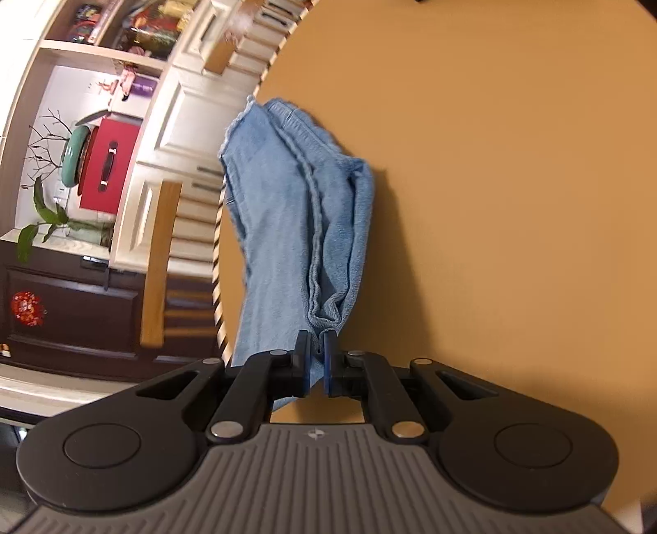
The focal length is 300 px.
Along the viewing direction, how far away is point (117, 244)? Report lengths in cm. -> 102.7
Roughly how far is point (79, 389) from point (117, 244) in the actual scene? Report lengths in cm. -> 127.8
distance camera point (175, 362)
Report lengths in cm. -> 183.1
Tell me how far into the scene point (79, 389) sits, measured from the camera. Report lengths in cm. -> 145.7
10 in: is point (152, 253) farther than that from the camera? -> yes
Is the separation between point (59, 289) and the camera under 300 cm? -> yes
